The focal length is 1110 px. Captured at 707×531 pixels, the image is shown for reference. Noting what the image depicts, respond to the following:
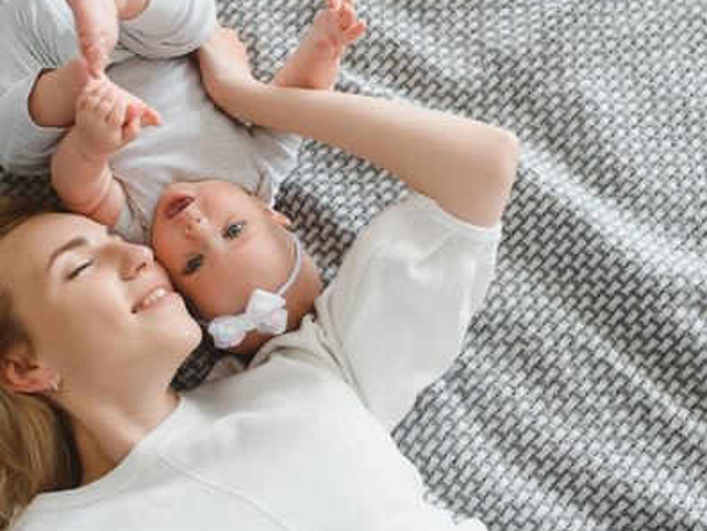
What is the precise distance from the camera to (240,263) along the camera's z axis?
1.14 metres

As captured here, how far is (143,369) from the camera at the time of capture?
1.11 m

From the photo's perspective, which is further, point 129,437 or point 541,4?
point 541,4

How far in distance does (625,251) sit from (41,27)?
0.70 m

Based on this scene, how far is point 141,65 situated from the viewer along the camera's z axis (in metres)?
1.25

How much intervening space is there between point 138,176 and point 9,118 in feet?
0.48

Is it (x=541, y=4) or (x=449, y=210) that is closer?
(x=449, y=210)

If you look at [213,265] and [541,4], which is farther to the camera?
[541,4]

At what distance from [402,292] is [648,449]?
36 cm

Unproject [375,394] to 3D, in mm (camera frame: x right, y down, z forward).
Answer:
(24, 138, 1184)

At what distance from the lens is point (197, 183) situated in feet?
3.92

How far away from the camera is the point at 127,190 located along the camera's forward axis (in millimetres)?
1221

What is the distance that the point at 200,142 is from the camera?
4.05 feet

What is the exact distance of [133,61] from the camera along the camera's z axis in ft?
4.10

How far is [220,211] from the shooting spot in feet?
3.78

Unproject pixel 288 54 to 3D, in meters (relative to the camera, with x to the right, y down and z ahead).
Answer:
(-0.08, -0.25, 1.35)

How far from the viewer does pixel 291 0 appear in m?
1.37

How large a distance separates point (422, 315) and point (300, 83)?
0.30 meters

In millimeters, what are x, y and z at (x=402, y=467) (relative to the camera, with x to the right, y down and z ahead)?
(51, 211, 1157)

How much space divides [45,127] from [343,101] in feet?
1.03

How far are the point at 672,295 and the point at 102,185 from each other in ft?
2.14
